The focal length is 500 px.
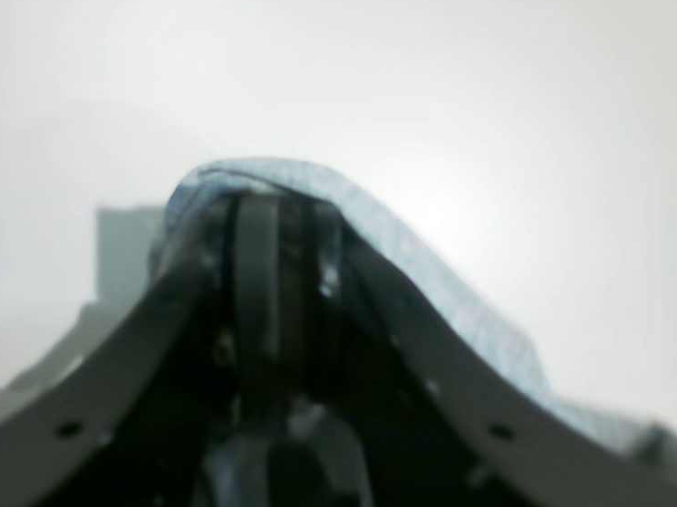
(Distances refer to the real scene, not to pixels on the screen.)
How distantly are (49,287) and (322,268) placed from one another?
109mm

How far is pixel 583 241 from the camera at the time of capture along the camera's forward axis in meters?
0.164

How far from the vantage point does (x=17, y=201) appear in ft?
0.495

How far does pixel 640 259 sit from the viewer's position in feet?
0.546

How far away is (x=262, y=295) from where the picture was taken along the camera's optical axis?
9.1cm

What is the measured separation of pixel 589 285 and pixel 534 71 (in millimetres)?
71

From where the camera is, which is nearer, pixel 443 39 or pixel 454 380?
pixel 454 380

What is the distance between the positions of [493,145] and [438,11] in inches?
1.75

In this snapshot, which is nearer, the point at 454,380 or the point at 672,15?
the point at 454,380

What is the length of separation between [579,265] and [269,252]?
0.116 metres

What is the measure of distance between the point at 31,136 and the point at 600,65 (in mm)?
179

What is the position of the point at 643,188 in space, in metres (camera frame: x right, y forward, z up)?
(0.098, 0.164, 0.021)

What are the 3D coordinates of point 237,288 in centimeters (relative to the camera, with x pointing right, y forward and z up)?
(-1.9, 9.2, -0.7)

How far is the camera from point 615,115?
0.528ft

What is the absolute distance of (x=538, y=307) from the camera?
166 mm

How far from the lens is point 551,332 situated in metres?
0.167

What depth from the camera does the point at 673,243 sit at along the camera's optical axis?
16.7cm

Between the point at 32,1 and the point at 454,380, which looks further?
the point at 32,1

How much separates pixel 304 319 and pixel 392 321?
0.021 metres

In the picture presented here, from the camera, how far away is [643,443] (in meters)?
0.173

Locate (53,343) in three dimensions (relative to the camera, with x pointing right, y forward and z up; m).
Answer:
(-0.092, 0.156, -0.029)
